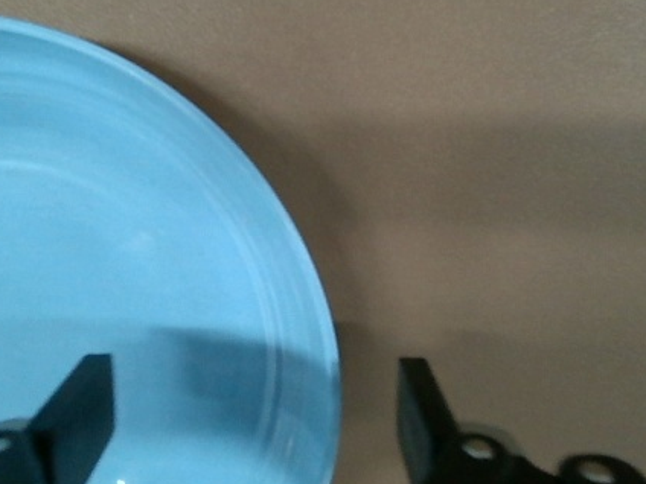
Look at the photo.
On which side, left or right, of the fingers is the blue plate at (8, 254)? -> left
What forward advance puts the fingertips level with the blue plate at (8, 254)? -> 1.1 centimetres
In the gripper frame, how far must I translate up or down so I'm aligned with the blue plate at (8, 254)? -> up: 3.3 centimetres
